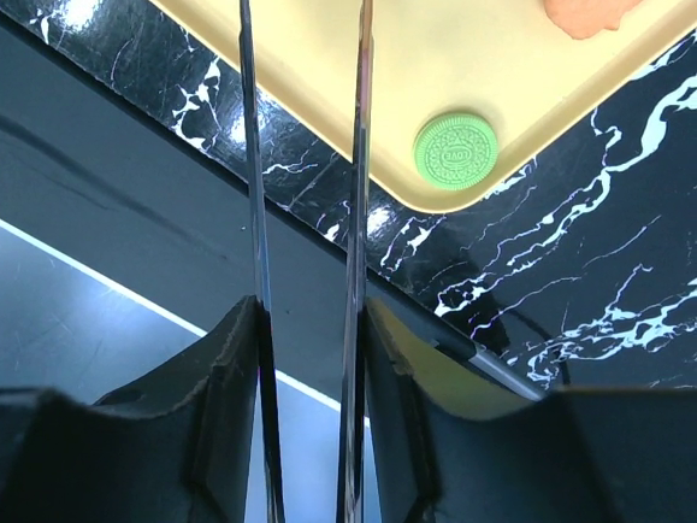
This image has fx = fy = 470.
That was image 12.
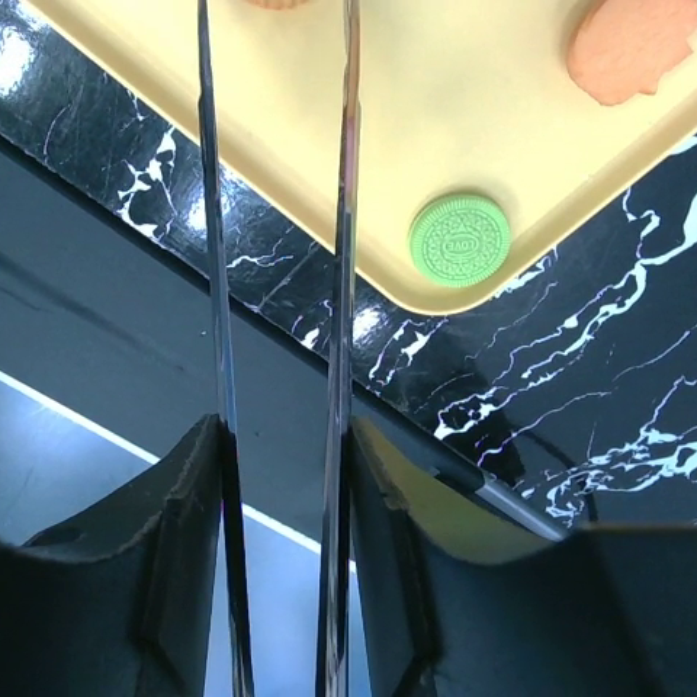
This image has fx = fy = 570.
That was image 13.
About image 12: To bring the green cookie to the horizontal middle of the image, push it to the left.
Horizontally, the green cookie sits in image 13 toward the right.
